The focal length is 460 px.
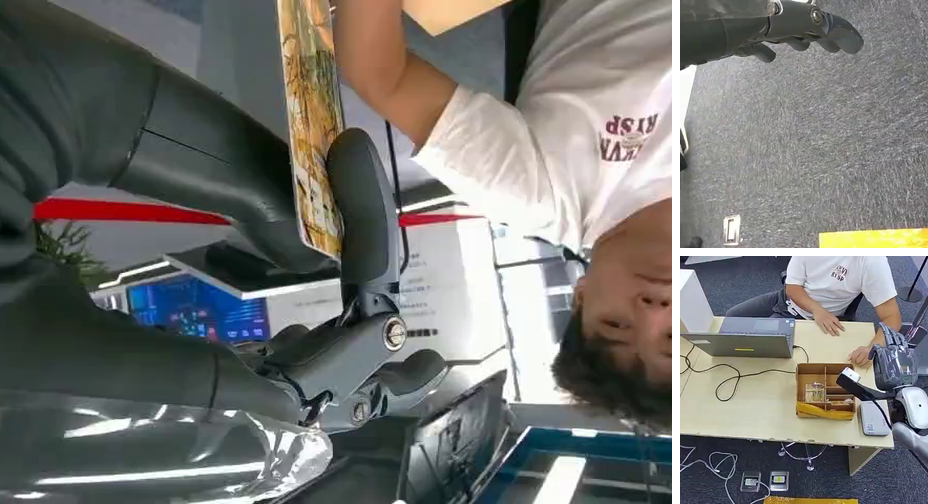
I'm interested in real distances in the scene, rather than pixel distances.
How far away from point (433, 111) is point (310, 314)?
6.192 metres

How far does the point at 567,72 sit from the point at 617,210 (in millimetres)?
210

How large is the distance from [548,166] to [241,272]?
748 millimetres

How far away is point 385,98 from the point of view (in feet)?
1.998

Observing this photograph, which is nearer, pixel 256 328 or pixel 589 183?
pixel 589 183

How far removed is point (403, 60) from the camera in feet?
1.929

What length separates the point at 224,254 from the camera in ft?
3.967

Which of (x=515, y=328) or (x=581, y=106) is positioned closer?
(x=581, y=106)

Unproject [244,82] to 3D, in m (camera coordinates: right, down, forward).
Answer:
(-0.251, -0.465, 1.254)

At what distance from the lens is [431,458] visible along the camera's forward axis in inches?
107.36

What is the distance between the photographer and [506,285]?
20.044 ft

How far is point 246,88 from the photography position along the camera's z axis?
1262mm

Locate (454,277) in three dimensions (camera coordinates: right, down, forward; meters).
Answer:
(1.456, 0.317, 5.548)

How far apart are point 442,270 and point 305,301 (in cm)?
213.9

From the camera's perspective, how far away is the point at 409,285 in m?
5.860

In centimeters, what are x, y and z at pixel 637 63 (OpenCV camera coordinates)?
(39.8, -25.0, 58.5)

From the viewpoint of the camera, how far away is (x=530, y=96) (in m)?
0.671

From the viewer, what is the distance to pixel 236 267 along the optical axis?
3.766 feet

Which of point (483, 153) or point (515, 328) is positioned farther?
point (515, 328)

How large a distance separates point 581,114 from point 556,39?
13.1 centimetres

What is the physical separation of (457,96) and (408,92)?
6.9 cm
